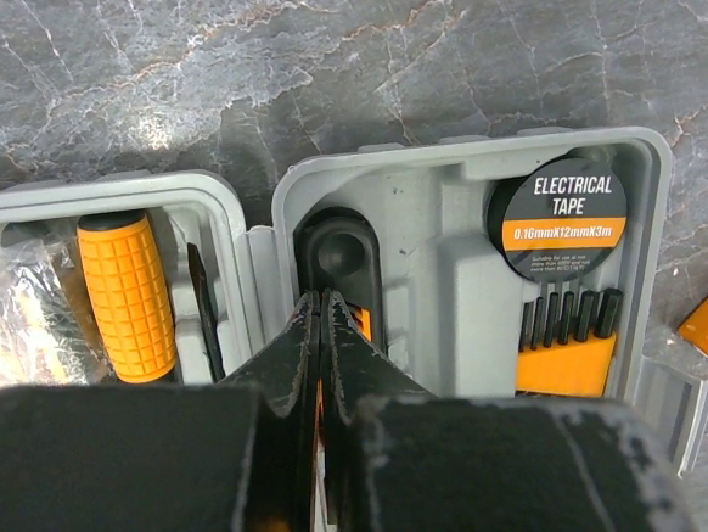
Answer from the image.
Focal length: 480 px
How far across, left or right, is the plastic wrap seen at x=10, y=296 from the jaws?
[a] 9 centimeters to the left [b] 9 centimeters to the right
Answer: a
